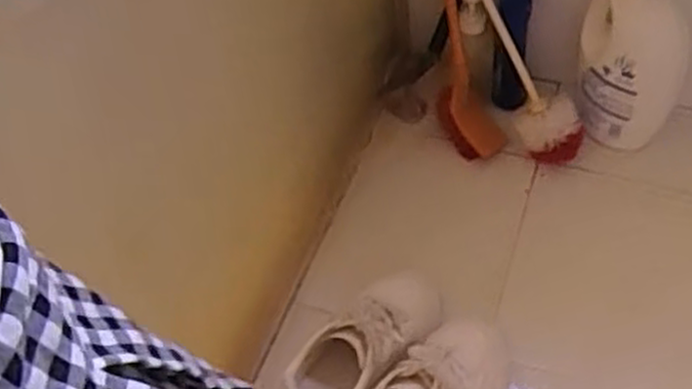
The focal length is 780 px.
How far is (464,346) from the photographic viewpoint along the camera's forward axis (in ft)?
2.73

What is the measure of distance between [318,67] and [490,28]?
261mm

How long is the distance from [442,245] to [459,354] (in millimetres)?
268

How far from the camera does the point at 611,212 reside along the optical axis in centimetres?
101.2

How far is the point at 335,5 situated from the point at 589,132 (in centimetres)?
38.7

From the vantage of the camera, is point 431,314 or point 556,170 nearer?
point 431,314

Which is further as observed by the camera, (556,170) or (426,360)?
(556,170)

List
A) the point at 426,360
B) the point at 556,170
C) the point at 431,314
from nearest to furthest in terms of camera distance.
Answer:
the point at 426,360
the point at 431,314
the point at 556,170

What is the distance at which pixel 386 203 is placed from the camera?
1.11 meters

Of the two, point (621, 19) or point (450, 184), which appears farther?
point (450, 184)

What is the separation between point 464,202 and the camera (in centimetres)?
107.0

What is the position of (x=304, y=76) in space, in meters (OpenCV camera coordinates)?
(-0.046, -0.134, 0.891)

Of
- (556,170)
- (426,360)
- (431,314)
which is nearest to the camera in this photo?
(426,360)

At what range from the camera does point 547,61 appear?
1241mm

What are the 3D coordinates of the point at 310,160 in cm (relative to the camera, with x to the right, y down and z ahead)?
(-4.0, -4.2, 94.9)

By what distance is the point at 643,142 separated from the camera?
1043 mm

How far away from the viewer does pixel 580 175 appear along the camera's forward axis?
104.4 centimetres

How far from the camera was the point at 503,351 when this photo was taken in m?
0.87

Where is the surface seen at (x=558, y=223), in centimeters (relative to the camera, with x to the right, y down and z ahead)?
(28.3, 3.9, 102.3)

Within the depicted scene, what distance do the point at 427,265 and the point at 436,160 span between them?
14.6 centimetres

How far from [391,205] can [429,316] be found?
0.25 meters

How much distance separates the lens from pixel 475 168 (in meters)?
1.07

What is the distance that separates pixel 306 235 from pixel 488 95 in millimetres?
334
